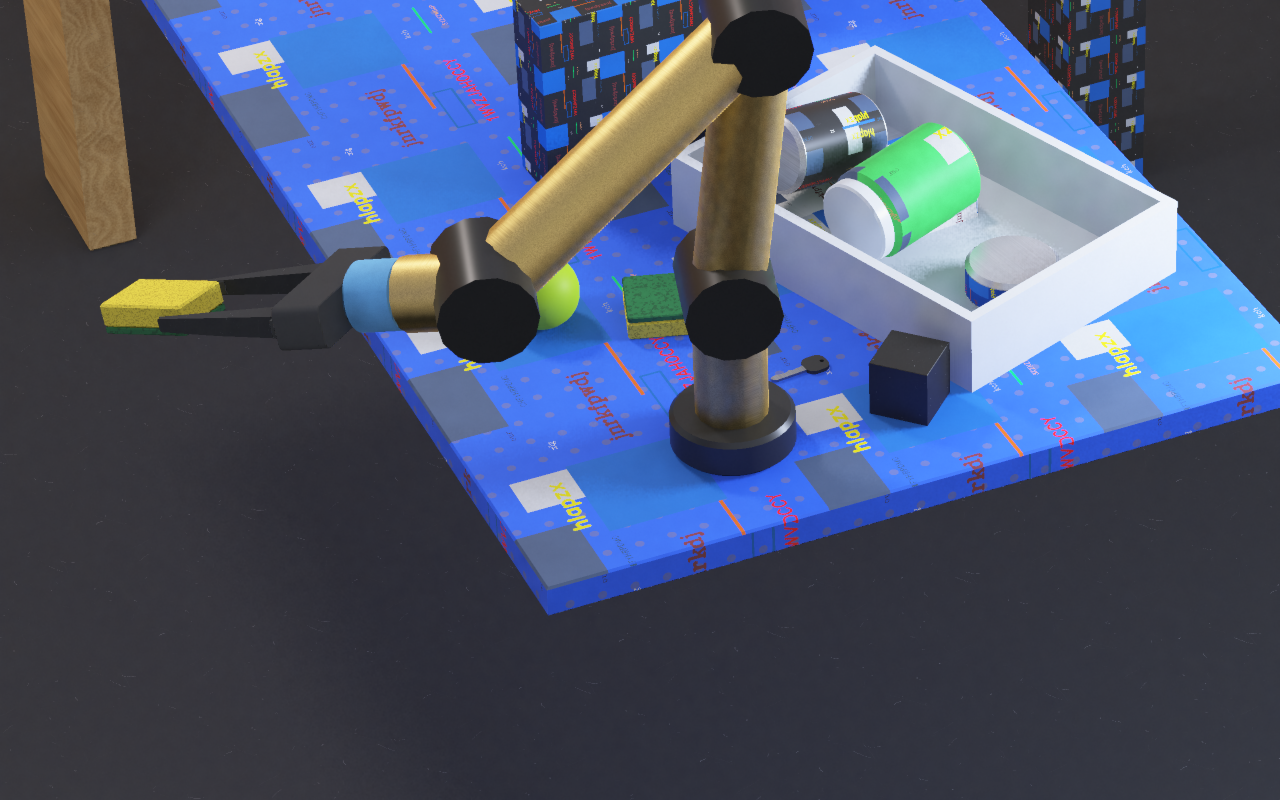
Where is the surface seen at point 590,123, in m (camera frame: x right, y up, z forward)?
(-0.045, 0.253, 4.798)

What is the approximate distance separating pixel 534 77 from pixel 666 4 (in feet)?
0.45

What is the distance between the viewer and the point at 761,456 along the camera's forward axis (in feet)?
14.60

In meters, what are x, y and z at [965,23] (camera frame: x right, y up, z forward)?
(0.313, 0.362, 5.043)

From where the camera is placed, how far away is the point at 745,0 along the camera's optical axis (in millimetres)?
4219

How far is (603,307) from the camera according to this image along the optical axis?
467.5cm

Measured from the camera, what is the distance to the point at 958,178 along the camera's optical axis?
4.67 metres

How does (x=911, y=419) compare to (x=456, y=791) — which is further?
(x=456, y=791)

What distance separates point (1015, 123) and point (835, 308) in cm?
26.3

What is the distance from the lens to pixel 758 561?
225.70 inches

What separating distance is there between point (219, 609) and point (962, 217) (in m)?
1.27

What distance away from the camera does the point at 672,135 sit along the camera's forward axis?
4227 mm

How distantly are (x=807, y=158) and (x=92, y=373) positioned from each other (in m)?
1.60

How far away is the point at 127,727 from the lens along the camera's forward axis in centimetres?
554.2

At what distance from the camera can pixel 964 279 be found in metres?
4.68

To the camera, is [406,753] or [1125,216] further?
[406,753]

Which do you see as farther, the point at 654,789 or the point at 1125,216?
the point at 654,789

